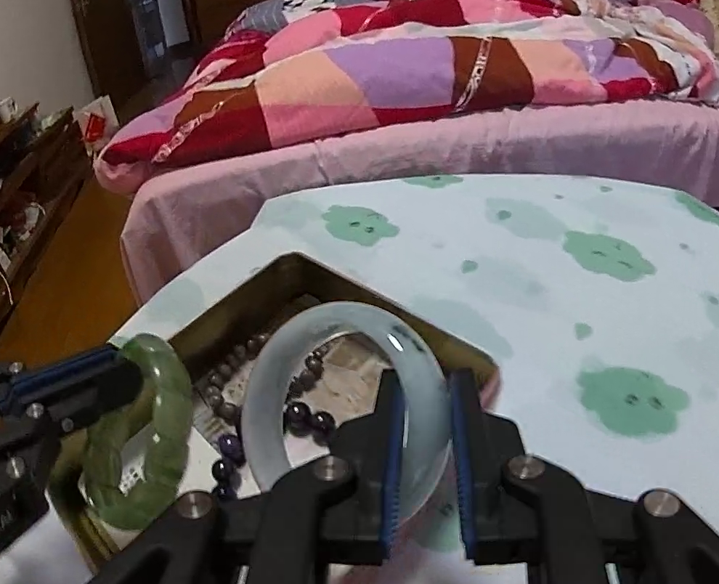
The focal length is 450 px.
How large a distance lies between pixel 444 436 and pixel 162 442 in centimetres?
9.0

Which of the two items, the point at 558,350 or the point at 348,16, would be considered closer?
the point at 558,350

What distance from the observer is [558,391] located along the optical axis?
0.727 feet

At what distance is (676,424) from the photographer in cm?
18.7

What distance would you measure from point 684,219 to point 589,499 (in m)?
0.328

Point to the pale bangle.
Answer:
(276, 399)

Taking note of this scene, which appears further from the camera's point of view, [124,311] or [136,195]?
[124,311]

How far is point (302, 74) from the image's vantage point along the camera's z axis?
802 millimetres

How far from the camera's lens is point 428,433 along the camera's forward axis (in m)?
0.112

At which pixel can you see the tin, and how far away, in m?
(290, 274), 0.276 m

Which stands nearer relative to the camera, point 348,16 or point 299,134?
point 299,134

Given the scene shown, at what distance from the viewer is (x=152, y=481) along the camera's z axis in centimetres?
12.9

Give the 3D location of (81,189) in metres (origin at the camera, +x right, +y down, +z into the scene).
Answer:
(-1.471, -0.498, 1.956)

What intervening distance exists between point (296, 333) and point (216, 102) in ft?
2.748

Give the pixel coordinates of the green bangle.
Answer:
[145,435]

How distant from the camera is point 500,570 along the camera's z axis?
0.532 ft

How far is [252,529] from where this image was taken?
7.2cm

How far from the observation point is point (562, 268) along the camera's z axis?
0.282 meters

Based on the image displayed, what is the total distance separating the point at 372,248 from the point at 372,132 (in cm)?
54.7

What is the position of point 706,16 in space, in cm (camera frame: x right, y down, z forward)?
(117.3, -96.4, 96.6)
